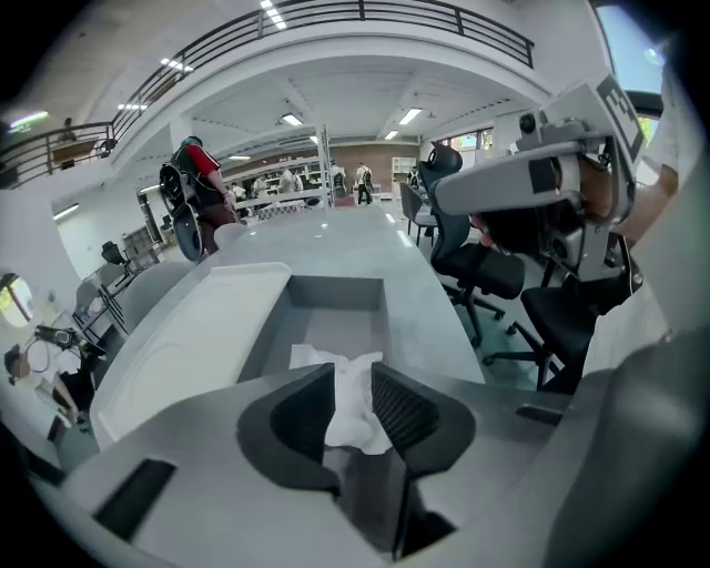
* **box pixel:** 332,292
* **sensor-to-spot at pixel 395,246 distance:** 0.428 m
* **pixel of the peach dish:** peach dish not found
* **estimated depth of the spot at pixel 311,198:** 2.141 m
